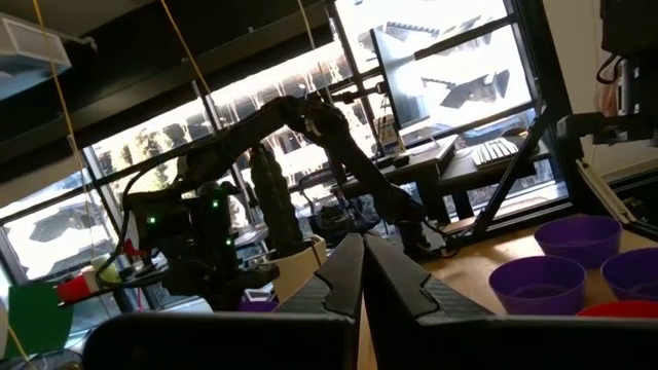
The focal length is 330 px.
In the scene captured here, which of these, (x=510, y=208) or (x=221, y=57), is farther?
(x=221, y=57)

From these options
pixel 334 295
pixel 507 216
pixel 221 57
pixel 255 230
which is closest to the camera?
pixel 334 295

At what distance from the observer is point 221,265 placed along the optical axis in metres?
0.483

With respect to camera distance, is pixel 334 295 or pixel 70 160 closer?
pixel 334 295

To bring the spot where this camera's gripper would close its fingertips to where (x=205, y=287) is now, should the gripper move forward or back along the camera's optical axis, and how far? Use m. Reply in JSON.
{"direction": "forward", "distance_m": 0.372}

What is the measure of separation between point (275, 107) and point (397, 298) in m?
0.544

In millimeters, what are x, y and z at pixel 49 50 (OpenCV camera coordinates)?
(-2216, -1078, 2584)

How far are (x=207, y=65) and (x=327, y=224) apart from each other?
1713 mm

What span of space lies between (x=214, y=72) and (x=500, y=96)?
2563 millimetres

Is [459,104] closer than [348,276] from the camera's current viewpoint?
No

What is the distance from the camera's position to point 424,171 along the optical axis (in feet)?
3.814

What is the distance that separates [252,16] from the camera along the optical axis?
8.852ft

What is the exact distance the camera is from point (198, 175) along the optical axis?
48.2cm

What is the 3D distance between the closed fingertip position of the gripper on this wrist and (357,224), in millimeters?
2484

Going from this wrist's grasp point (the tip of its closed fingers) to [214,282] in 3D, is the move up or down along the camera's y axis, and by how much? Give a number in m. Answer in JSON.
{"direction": "down", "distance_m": 0.118}

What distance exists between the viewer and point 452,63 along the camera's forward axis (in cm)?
294.5

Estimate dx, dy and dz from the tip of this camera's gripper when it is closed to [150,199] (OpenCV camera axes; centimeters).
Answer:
(-25.9, -0.3, 34.5)

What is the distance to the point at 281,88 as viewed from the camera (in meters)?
3.083

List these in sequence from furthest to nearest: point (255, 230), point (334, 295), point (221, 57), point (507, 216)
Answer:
point (221, 57), point (255, 230), point (507, 216), point (334, 295)

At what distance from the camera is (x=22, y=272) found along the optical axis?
11.732ft

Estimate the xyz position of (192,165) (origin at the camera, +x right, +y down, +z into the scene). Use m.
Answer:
(-0.205, -0.033, 0.488)

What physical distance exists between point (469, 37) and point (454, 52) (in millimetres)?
168

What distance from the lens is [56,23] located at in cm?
263.8

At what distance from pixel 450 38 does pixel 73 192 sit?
13.036ft

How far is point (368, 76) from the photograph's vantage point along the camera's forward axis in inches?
114.86

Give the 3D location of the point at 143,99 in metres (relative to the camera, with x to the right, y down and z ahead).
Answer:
(-1.688, -0.796, 2.951)

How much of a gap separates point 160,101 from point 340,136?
9.820ft
